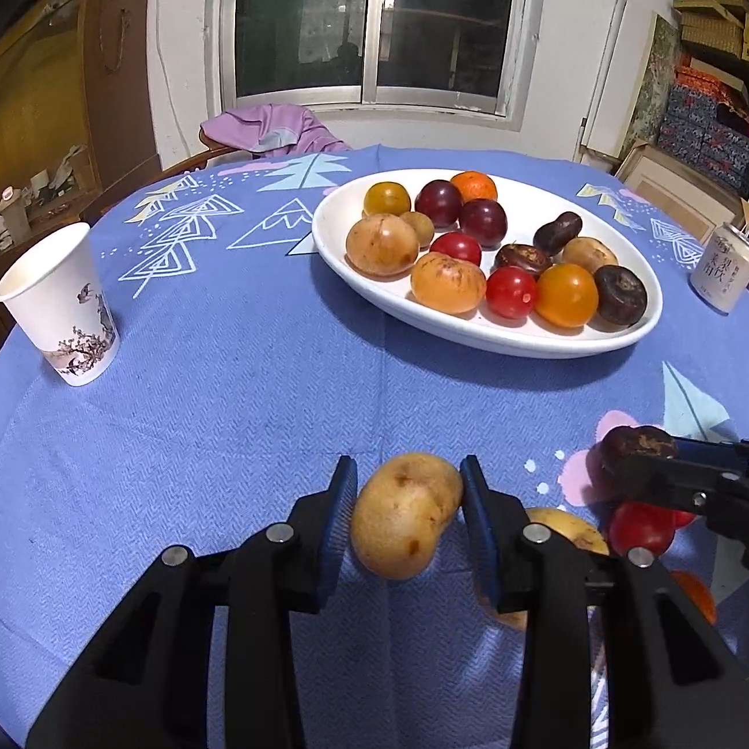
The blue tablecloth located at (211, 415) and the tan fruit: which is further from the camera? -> That's the blue tablecloth.
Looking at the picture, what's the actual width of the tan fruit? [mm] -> 28 millimetres or so.
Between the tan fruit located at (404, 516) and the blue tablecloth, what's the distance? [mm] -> About 113 millimetres apart.
